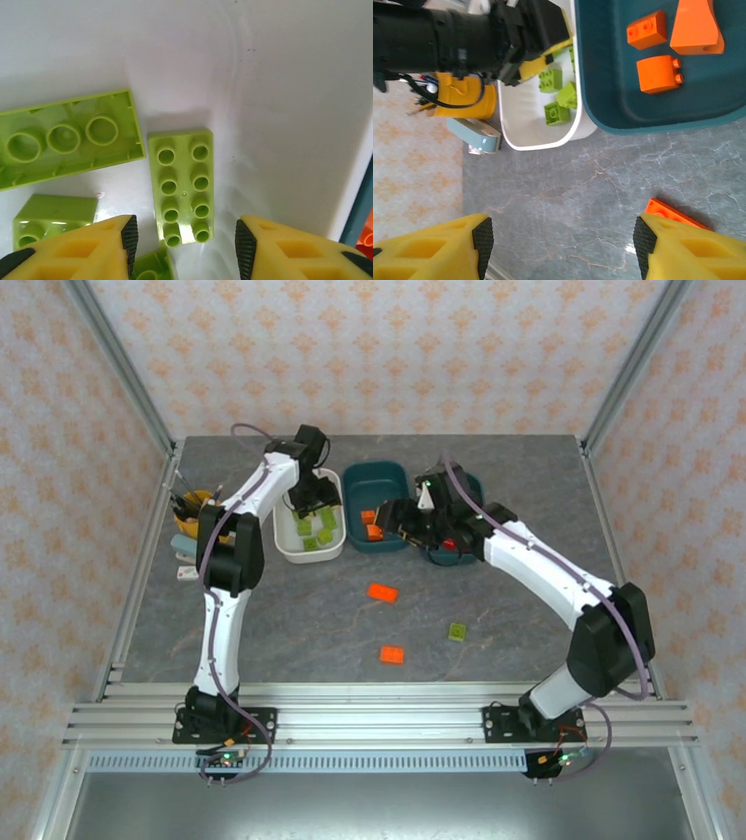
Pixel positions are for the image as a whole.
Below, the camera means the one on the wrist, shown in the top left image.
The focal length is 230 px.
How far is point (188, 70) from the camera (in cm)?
10.4
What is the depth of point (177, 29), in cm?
9.7
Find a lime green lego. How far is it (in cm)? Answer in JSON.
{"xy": [182, 185], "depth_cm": 11.7}
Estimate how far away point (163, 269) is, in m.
0.135
